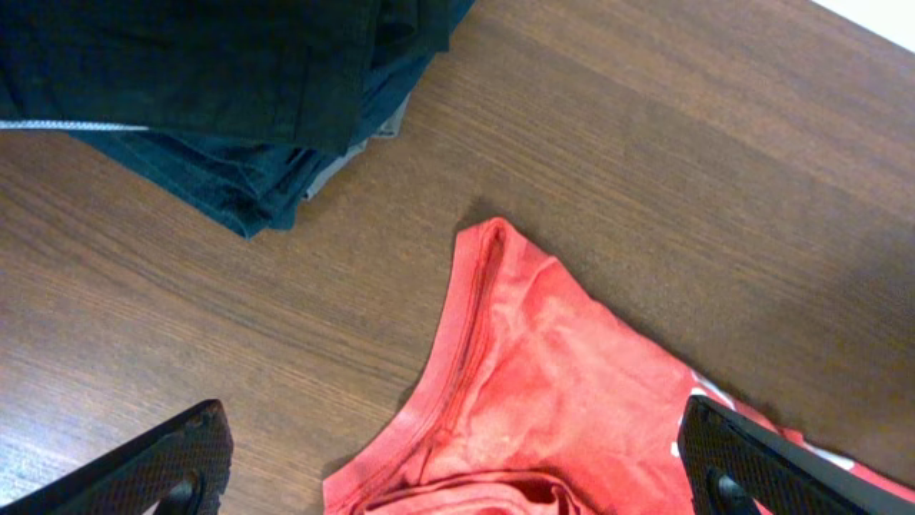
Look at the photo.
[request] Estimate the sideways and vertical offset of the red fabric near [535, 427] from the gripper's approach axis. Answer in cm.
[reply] right 5.0 cm and down 15.7 cm
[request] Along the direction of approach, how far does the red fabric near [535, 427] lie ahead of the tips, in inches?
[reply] about 6.0 in
